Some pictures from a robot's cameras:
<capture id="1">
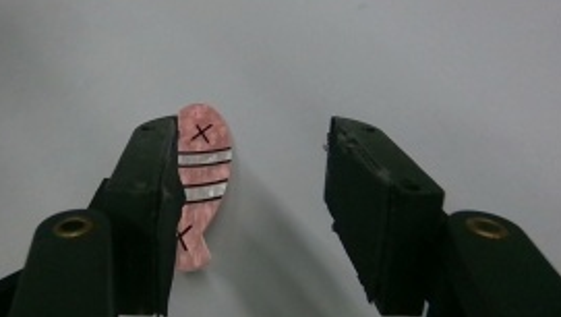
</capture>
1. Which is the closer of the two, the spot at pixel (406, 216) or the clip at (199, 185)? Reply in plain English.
The spot at pixel (406, 216) is the nearer one.
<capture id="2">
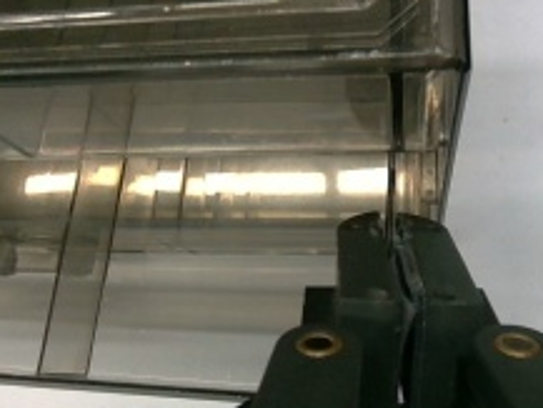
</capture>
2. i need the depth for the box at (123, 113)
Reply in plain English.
That's 7.8cm.
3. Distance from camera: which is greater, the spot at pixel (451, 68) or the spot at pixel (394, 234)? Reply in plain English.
The spot at pixel (394, 234).
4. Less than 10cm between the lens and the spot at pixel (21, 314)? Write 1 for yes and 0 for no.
0
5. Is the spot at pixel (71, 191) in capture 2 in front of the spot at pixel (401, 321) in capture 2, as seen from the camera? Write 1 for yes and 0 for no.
0
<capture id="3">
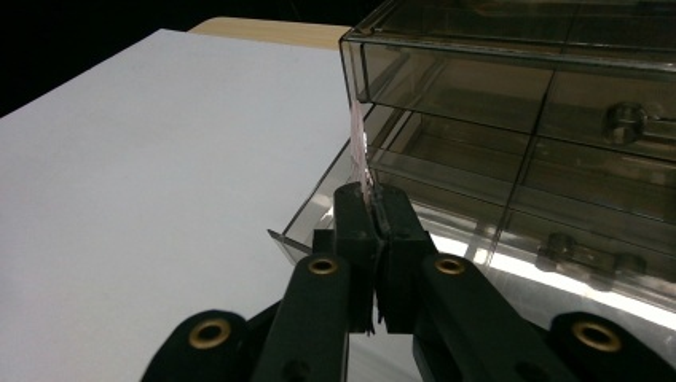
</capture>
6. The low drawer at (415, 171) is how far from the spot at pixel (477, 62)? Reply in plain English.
They're about 6.5cm apart.
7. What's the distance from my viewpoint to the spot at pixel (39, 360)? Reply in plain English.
Roughly 18.2cm from the viewpoint.
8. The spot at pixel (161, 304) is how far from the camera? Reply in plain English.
Approximately 19.2cm.
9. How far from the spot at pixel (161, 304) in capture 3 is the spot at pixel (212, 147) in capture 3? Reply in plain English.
Around 13.6cm, point to point.
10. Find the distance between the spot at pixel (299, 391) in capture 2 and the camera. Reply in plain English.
I'd estimate 6.2cm.
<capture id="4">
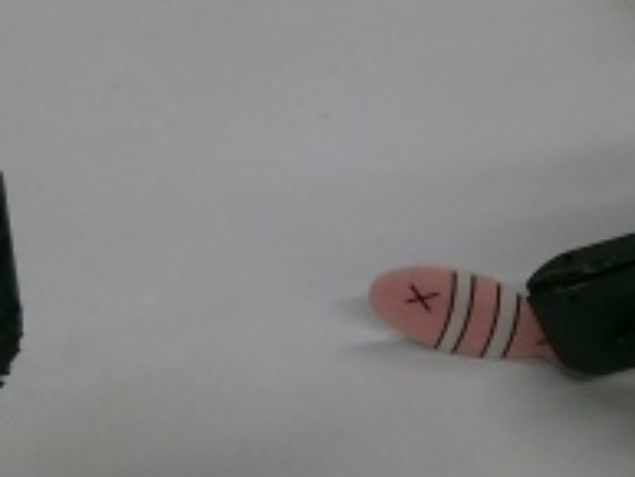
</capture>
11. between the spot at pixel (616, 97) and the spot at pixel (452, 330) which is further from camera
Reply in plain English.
Farther: the spot at pixel (616, 97)
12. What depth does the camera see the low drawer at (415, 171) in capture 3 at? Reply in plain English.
Its depth is about 17.7cm.
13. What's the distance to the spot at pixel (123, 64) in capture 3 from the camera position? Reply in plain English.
About 44.0cm from the camera.
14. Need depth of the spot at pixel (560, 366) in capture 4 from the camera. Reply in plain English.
Estimated at 18.8cm.
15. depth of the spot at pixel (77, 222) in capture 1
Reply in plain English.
It's roughly 6.7cm from the lens.
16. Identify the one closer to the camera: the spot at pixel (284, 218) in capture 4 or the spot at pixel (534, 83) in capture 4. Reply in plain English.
It's the spot at pixel (284, 218) in capture 4.
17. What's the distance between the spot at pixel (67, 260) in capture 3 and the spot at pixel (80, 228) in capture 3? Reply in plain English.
It's about 2.8cm.
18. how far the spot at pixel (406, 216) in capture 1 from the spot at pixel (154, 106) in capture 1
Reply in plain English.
Roughly 10.1cm in a straight line.
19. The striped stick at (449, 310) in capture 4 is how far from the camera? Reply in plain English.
It's about 18.0cm away.
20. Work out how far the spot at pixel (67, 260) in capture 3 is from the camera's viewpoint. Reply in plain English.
Maybe 22.7cm.
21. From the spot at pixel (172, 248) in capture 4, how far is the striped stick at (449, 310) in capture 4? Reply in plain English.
They're about 7.4cm apart.
